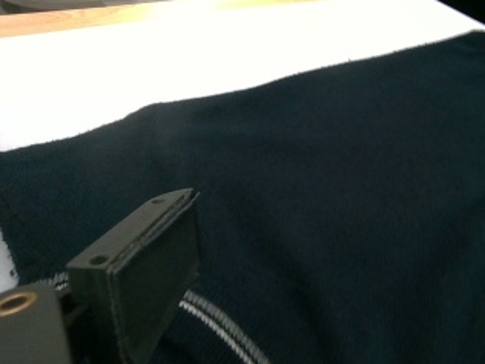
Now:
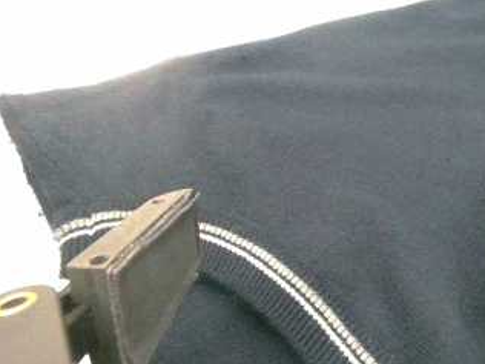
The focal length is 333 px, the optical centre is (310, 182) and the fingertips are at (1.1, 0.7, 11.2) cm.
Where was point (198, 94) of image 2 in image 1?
[170, 144]
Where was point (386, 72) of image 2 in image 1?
[363, 122]
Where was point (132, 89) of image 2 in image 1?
[107, 140]
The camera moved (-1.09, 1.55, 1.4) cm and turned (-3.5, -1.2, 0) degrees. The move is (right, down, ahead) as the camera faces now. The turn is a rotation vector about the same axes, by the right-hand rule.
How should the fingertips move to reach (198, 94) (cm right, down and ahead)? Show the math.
Same point in image 1: (170, 144)
Lens distortion: small
With the camera's turn undone = (170, 144) rotated by (3.5, 1.2, 0) degrees = (177, 124)
Parallax in y = 124 − 94 = 30 px
Pixels from centre = 124 − 182 = -58 px
Depth = (focal length × move down − pixels from centre × move ahead) ÷ parallax = (333 × 1.55 − (-58) × 1.4) ÷ 30 = (516.15 − (-81.2)) ÷ 30 = 597.35 ÷ 30 = 19.9 cm
Right of the camera = (x − centre x) × depth ÷ focal length = (198 − 310) × 19.9 ÷ 333 = -6.7 cm
Down from the camera = (y − centre y) × depth ÷ focal length = (94 − 182) × 19.9 ÷ 333 = -5.3 cm
Offset = (right, down, depth) − fingertips = (-6.7, -5.3, 19.9) − (1.1, 0.7, 11.2) = (-7.8, -6.0, 8.7) cm
Would closing now pinch that exact spot? no
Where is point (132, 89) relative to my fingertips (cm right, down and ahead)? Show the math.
Same point in image 1: (107, 140)
Lens distortion: small
With the camera's turn undone = (107, 140) rotated by (3.5, 1.2, 0) degrees = (115, 120)
Parallax in y = 120 − 89 = 31 px
Pixels from centre = 120 − 182 = -62 px
Depth = (focal length × move down − pixels from centre × move ahead) ÷ parallax = (333 × 1.55 − (-62) × 1.4) ÷ 31 = (516.15 − (-86.8)) ÷ 31 = 602.95 ÷ 31 = 19.5 cm
Right of the camera = (x − centre x) × depth ÷ focal length = (132 − 310) × 19.5 ÷ 333 = -10.4 cm
Down from the camera = (y − centre y) × depth ÷ focal length = (89 − 182) × 19.5 ÷ 333 = -5.4 cm
Offset = (right, down, depth) − fingertips = (-10.4, -5.4, 19.5) − (1.1, 0.7, 11.2) = (-11.5, -6.1, 8.3) cm
Would closing now pinch that exact spot? no
